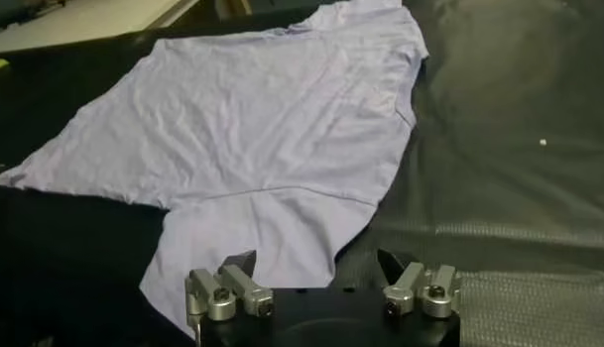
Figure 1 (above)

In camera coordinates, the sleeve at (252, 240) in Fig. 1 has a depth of 289 millimetres.
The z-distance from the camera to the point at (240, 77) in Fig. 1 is 478 millimetres.
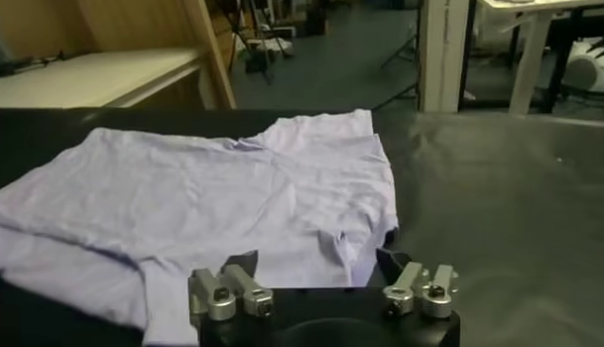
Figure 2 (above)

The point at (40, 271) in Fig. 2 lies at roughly 319 millimetres from the camera.
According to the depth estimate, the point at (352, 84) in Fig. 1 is 402 millimetres from the camera.
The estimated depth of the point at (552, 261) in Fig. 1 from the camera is 215 millimetres.
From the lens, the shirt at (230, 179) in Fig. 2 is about 409 millimetres away.
